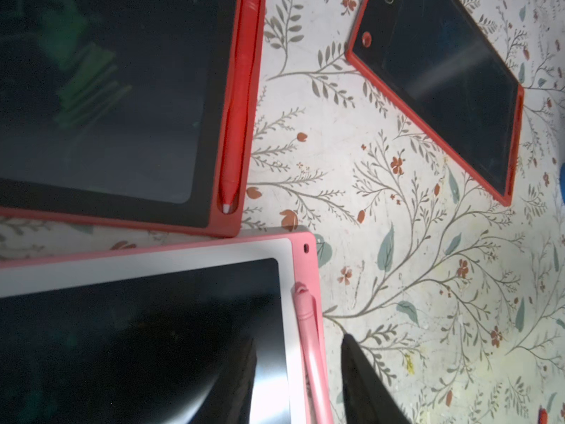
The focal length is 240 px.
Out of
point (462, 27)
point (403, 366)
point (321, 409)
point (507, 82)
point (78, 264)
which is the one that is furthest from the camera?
point (507, 82)

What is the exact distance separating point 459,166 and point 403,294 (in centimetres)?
12.3

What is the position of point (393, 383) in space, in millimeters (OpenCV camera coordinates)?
(74, 106, 153)

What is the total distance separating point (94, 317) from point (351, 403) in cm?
9.8

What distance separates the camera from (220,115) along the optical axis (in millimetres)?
118

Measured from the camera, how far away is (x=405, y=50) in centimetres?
17.8

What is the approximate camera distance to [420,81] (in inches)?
7.20

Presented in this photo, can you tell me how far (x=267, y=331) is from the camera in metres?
0.12

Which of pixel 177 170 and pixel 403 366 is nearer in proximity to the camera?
pixel 177 170

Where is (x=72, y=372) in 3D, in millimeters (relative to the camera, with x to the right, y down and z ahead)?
(-76, 54, 91)

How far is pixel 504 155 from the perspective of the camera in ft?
0.75

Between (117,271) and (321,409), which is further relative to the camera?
(321,409)

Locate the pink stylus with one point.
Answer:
(309, 348)

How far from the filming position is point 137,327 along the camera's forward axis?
99 mm

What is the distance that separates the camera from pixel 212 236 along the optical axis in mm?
117

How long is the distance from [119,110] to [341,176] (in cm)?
11.6

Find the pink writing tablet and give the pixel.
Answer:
[105,268]

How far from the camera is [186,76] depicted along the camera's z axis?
113 millimetres

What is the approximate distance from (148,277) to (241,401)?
0.06 meters
